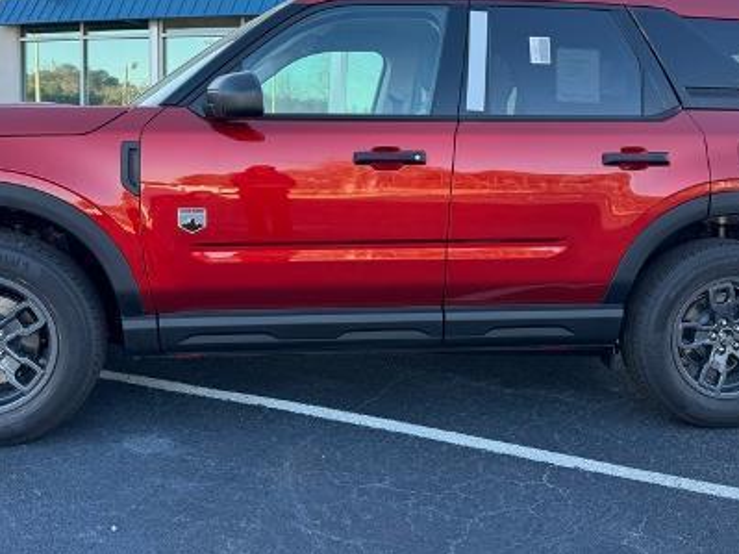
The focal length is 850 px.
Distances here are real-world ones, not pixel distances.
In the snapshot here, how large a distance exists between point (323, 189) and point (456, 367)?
5.55 ft

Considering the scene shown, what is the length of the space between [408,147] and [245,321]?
0.98m

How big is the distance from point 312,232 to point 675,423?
1.91m

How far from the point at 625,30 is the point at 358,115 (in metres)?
1.27

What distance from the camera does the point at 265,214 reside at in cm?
339

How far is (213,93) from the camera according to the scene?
127 inches

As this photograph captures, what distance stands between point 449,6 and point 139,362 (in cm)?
259

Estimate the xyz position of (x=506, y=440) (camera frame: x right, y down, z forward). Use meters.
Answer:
(0.59, 0.70, 3.68)

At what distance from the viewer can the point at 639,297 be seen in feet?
12.3

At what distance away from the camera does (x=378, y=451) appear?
3545 mm

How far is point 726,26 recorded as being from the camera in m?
3.74

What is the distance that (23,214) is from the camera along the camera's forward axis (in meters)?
3.58

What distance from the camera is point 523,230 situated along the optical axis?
11.6ft

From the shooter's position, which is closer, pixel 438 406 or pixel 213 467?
pixel 213 467

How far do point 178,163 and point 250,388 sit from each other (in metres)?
1.38

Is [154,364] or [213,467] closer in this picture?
[213,467]

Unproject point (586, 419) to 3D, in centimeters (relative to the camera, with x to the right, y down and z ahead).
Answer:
(100, 66, 394)

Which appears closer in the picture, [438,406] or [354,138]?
[354,138]

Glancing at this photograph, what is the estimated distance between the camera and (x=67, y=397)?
3507mm

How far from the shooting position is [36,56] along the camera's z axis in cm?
1577

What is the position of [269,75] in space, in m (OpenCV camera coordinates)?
(-0.42, -0.85, 3.55)
